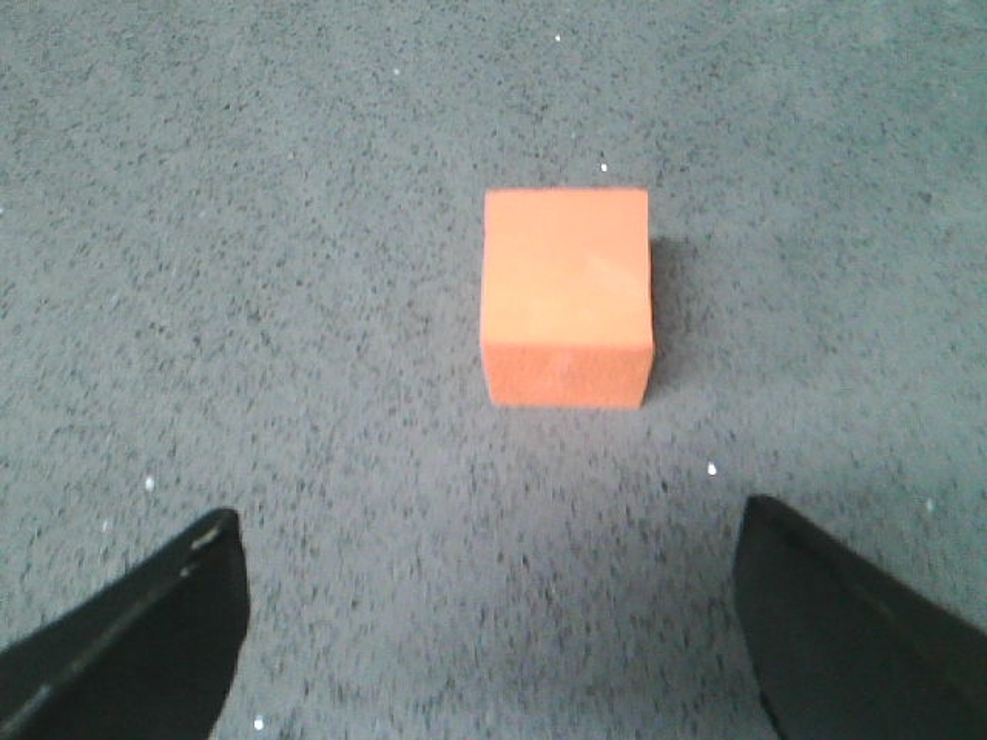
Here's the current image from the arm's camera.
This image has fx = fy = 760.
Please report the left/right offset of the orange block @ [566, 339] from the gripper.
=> Probably 22 millimeters to the right.
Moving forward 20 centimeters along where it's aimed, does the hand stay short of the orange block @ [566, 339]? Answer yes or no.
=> No.
